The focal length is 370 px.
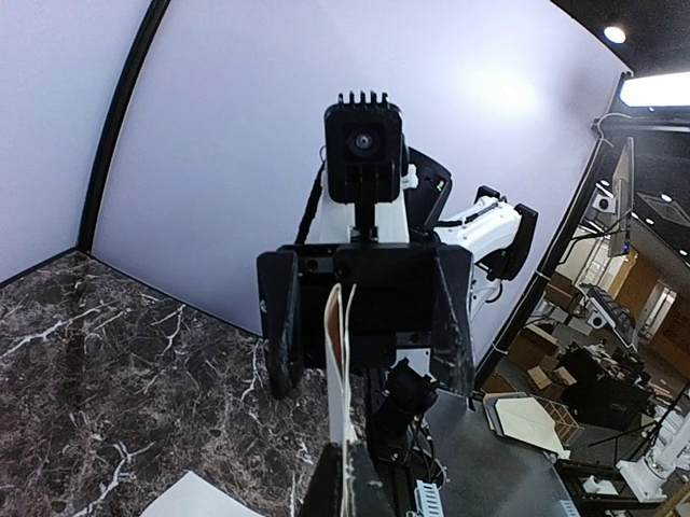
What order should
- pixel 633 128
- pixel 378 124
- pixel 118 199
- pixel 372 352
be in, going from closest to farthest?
pixel 378 124 < pixel 372 352 < pixel 633 128 < pixel 118 199

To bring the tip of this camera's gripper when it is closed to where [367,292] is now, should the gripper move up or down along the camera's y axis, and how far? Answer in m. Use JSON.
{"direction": "up", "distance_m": 0.037}

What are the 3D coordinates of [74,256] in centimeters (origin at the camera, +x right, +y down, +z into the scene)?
(-56.9, -0.7, 67.0)

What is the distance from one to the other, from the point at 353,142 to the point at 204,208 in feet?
2.106

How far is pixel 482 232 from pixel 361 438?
39.8cm

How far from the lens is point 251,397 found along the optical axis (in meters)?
0.566

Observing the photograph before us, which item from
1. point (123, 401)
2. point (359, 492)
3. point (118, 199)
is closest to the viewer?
point (359, 492)

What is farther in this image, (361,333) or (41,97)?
(41,97)

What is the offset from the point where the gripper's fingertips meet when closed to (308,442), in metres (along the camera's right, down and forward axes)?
(-0.045, 0.229, 0.436)

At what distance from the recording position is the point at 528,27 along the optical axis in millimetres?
599

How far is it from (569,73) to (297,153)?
0.622 m

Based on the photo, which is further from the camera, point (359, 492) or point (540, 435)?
point (540, 435)

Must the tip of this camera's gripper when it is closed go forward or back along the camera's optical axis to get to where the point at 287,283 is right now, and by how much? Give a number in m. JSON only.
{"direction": "forward", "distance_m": 0.072}

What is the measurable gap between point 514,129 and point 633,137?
25.5 cm

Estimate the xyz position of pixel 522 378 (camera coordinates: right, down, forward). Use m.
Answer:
(1.748, 1.111, 3.058)

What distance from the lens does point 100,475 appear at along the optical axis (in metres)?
0.314

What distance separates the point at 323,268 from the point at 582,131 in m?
0.769

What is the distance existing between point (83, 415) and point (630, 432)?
437.9cm

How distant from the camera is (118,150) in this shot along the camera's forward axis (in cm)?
71.2

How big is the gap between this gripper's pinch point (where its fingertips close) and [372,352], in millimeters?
110

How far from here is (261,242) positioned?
2.490 feet

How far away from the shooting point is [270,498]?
40.2cm

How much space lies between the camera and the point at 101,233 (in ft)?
2.521

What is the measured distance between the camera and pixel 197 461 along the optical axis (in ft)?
1.336

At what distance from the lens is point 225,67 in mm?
657

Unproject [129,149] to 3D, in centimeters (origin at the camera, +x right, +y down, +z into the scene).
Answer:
(-45.8, -24.7, 71.1)

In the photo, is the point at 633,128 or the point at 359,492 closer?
the point at 359,492
